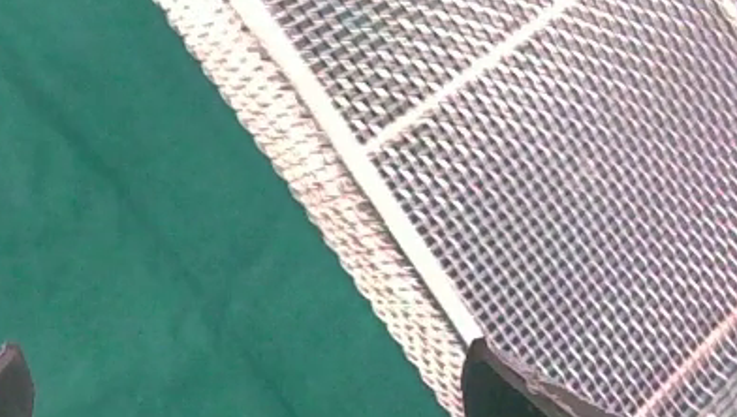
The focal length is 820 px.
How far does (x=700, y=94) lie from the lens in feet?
1.25

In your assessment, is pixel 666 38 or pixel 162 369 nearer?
pixel 162 369

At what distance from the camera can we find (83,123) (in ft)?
0.86

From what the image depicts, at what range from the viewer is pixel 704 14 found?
1.274 ft

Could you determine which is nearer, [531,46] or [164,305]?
[164,305]

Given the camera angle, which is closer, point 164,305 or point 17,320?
point 17,320

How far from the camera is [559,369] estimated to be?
32.5 centimetres

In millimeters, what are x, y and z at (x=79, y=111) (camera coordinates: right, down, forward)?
(-96, -32, 262)

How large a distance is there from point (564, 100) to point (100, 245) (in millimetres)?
196

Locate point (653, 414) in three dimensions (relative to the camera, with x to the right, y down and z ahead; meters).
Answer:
(0.114, 0.084, 0.342)

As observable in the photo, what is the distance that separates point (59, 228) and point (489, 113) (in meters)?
0.17

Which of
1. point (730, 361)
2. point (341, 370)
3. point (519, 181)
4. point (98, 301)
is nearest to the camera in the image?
point (98, 301)

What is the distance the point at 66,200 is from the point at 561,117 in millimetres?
199

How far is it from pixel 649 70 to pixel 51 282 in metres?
0.26

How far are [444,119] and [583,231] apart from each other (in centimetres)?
7.4

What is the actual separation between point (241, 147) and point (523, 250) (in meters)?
0.12

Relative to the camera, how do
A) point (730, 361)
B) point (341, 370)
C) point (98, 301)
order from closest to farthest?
point (98, 301) < point (341, 370) < point (730, 361)

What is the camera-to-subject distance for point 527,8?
34.6 cm

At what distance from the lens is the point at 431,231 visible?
31.0 centimetres

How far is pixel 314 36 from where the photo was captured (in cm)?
30.5

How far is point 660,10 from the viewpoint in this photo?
0.38m

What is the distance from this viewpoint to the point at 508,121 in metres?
0.33

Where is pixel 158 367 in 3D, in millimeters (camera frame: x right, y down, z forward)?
(-69, 53, 259)
